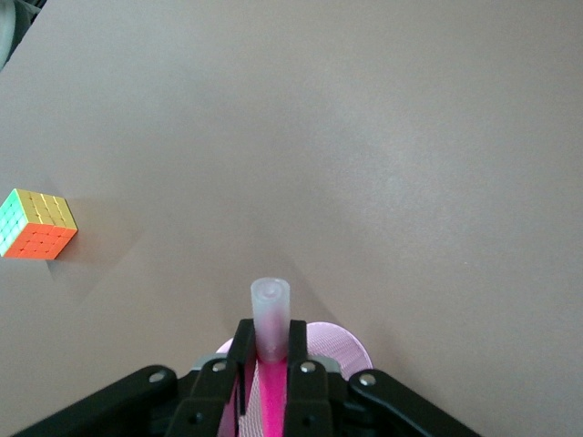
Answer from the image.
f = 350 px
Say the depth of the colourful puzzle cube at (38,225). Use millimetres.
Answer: 405
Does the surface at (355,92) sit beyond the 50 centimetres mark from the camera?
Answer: nope
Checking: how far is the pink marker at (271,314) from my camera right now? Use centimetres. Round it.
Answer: 14
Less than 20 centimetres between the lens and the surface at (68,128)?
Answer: nope
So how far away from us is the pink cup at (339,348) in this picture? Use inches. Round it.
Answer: 10
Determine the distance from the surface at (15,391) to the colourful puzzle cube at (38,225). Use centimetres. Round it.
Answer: 23
